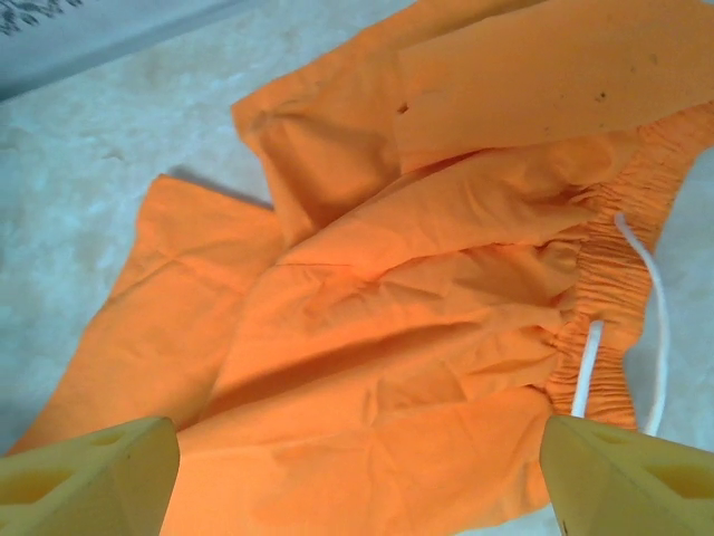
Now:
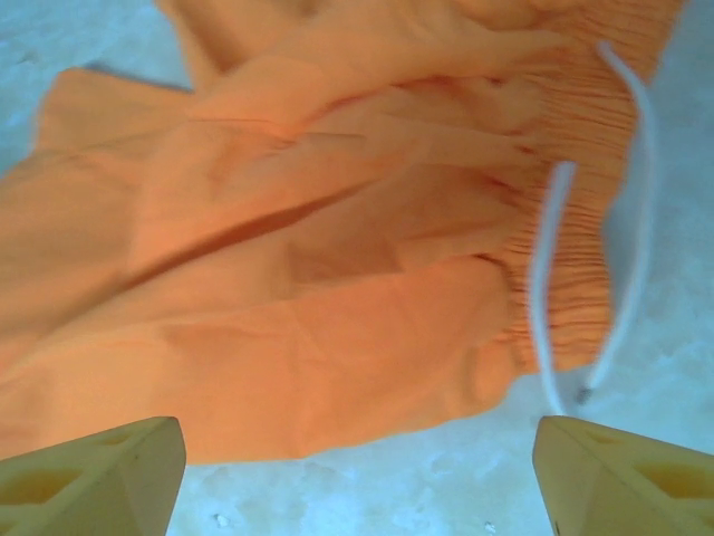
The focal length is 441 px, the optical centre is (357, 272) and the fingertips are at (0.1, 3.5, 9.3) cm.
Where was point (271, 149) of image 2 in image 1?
[356, 288]
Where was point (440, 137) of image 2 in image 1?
[496, 293]
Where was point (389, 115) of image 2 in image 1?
[455, 272]
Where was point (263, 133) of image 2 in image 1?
[349, 275]
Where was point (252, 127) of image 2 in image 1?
[340, 271]
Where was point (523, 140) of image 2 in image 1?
[562, 296]
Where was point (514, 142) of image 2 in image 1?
[555, 298]
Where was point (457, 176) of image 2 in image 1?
[511, 324]
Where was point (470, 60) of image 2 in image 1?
[520, 236]
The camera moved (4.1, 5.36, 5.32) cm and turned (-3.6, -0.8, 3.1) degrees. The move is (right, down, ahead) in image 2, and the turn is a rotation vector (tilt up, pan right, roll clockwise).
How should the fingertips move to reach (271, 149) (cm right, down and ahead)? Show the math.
Match in image 1: (356, 288)
Lens distortion: small
With the camera's turn undone = (356, 288) rotated by (3.6, 0.8, -3.1) degrees = (362, 260)
Shift in y = 260 - 149 = 111 px
Pixels from centre = 260 - 272 = -12 px
Depth = (focal length * move down - pixels from centre * move ahead) / shift = (441 * 5.36 - (-12) * 5.32) / 111 = (2363.76 - (-63.84)) / 111 = 2427.6 / 111 = 21.9 cm
Right of the camera = (x - centre x) * depth / focal length = (271 - 357) * 21.9 / 441 = -4.3 cm
Down from the camera = (y - centre y) * depth / focal length = (149 - 272) * 21.9 / 441 = -6.1 cm
From the fingertips = (right, down, depth) - fingertips = (-4.3, -6.1, 21.9) - (0.1, 3.5, 9.3) = (-4.4, -9.6, 12.6) cm
If I closed now, would that point be between the fingertips? no
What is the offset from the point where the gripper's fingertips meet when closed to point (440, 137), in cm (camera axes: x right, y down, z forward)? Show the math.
Match in image 1: (496, 293)
Lens distortion: small
With the camera's turn undone = (496, 293) rotated by (3.6, 0.8, -3.1) degrees = (503, 258)
Shift in y = 258 - 137 = 121 px
Pixels from centre = 258 - 272 = -14 px
Depth = (focal length * move down - pixels from centre * move ahead) / shift = (441 * 5.36 - (-14) * 5.32) / 121 = (2363.76 - (-74.48)) / 121 = 2438.24 / 121 = 20.2 cm
Right of the camera = (x - centre x) * depth / focal length = (440 - 357) * 20.2 / 441 = 3.8 cm
Down from the camera = (y - centre y) * depth / focal length = (137 - 272) * 20.2 / 441 = -6.2 cm
From the fingertips = (right, down, depth) - fingertips = (3.8, -6.2, 20.2) - (0.1, 3.5, 9.3) = (3.7, -9.7, 10.9) cm
If I closed now, would that point be between the fingertips? no
